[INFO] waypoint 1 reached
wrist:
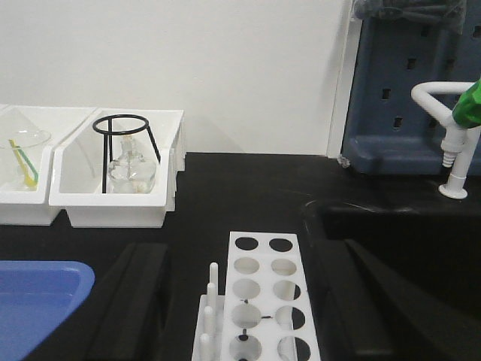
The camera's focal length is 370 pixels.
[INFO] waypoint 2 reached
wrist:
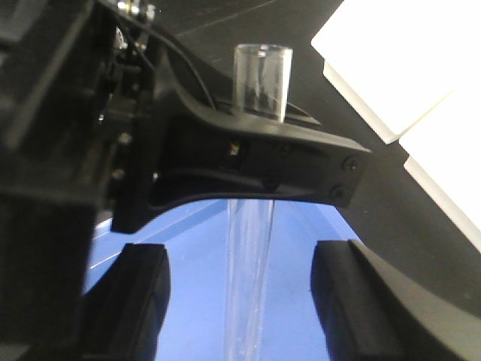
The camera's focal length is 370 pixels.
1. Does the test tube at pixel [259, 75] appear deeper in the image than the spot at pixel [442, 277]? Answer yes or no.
no
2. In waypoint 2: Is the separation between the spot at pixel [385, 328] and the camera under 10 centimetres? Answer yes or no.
yes
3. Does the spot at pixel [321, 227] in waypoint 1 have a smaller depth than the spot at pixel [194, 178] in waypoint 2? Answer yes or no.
no
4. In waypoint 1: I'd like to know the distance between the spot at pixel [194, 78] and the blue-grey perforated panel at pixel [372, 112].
35.0 centimetres
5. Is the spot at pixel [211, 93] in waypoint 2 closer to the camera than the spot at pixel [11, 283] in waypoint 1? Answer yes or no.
yes
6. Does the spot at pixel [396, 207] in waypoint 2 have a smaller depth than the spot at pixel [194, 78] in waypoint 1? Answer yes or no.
yes
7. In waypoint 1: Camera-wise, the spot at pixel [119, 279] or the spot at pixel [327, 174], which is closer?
the spot at pixel [119, 279]
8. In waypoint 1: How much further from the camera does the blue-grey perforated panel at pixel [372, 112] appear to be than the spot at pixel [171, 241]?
19.9 centimetres
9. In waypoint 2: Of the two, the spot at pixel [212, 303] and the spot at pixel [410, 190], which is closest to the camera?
the spot at pixel [212, 303]
